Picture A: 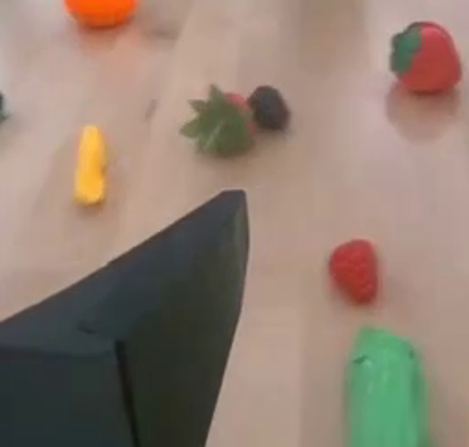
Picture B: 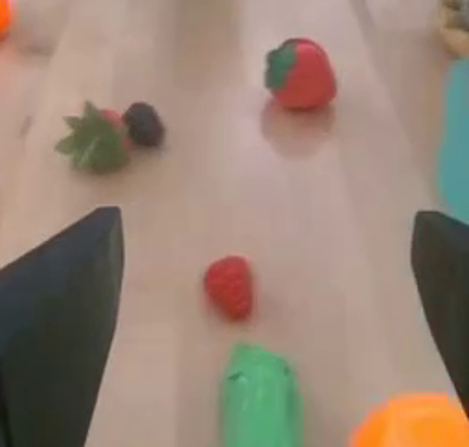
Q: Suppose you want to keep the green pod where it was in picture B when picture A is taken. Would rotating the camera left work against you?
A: yes
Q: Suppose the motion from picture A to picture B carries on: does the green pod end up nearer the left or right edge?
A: left
